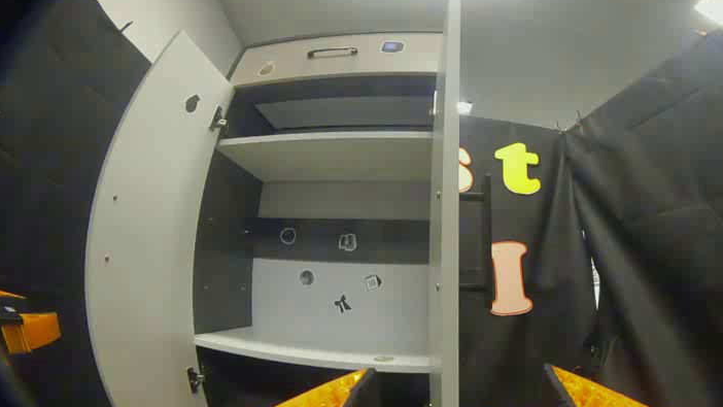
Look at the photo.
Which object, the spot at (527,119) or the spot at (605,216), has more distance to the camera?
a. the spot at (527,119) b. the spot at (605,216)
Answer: a.
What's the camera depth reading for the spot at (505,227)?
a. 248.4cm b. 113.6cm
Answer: b.
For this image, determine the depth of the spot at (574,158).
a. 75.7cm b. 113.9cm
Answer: b.
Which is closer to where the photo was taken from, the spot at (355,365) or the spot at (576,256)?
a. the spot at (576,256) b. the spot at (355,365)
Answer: b.
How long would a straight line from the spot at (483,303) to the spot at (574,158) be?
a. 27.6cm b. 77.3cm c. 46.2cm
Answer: b.
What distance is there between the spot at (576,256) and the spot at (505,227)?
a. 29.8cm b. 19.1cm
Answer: a.
